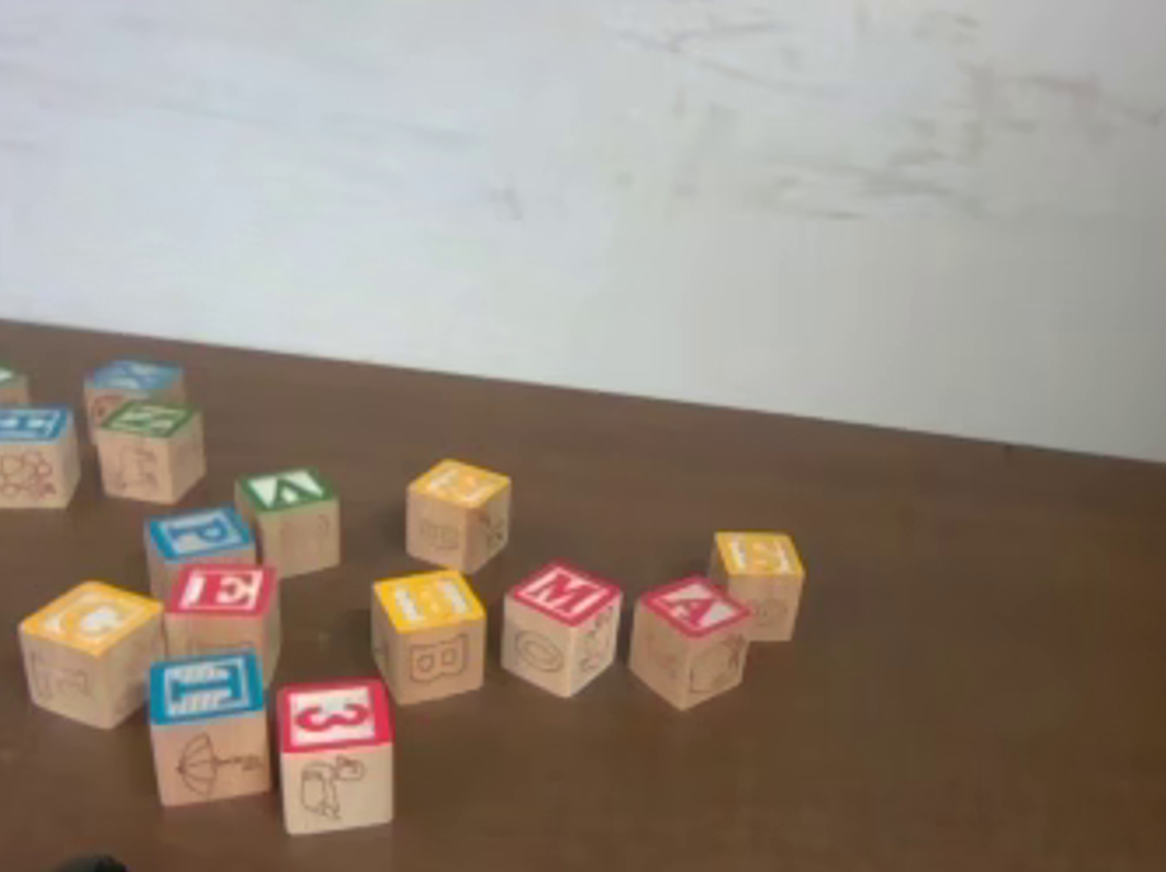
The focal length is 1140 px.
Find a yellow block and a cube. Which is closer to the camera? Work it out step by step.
Yellow block: at (425, 600), depth ≈ 38.3 cm
Cube: at (334, 719), depth ≈ 32.3 cm
Comparison: 32.3 < 38.3
Closer: cube
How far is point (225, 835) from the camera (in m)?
0.320
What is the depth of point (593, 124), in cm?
56.0
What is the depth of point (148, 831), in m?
0.317
